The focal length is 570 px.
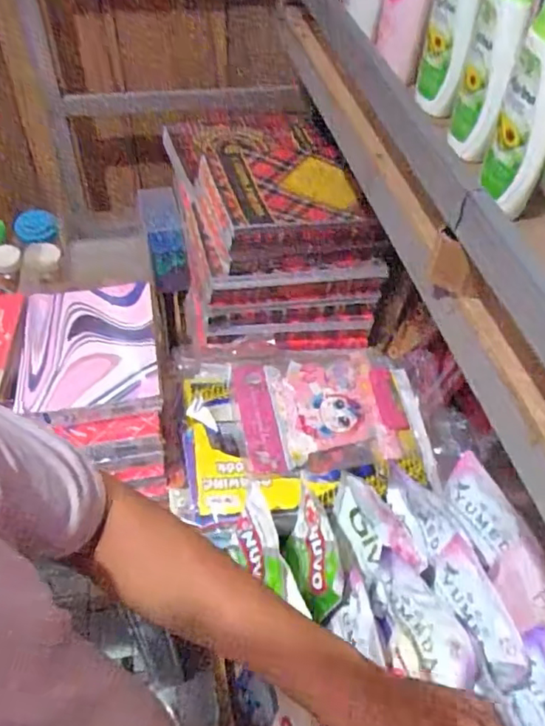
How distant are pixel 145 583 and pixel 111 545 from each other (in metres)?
0.040

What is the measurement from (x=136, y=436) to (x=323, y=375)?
0.914 feet

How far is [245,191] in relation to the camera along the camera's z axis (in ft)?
2.435

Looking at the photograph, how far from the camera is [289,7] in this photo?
711 millimetres

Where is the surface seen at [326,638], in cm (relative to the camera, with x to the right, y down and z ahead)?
(3.9, 19.6, 40.2)

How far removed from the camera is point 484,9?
0.487 meters

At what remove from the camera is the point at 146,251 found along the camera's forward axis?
955 millimetres

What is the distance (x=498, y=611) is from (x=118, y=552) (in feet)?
1.147

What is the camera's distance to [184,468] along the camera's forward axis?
2.346 feet

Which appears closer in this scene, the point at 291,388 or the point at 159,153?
the point at 291,388

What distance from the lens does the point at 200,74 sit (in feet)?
3.111

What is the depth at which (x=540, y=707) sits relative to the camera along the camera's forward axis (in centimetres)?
51.0

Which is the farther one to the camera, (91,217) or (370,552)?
(91,217)

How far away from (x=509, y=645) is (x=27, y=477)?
432 millimetres

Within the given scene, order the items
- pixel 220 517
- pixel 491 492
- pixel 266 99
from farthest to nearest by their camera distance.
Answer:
pixel 266 99, pixel 220 517, pixel 491 492

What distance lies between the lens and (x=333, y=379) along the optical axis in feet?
2.580

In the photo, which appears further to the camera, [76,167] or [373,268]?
[76,167]

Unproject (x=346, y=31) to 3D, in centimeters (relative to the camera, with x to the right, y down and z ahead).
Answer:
(8.1, -36.3, 61.8)

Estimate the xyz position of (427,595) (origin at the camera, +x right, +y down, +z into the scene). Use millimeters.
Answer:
(145, 219, 531)

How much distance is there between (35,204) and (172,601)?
0.829m

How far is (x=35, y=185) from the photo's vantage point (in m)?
1.005

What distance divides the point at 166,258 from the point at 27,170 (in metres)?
0.299

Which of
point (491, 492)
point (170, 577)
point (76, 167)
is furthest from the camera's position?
point (76, 167)
